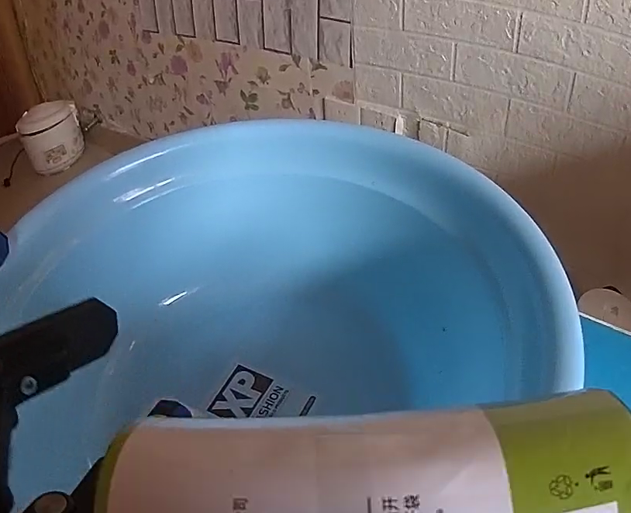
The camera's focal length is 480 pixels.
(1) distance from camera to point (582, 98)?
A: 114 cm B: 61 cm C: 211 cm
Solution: B
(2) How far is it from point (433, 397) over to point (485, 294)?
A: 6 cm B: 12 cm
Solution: A
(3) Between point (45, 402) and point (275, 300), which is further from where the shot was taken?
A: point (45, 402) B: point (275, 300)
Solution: B
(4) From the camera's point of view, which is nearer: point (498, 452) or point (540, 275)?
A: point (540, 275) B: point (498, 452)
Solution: B
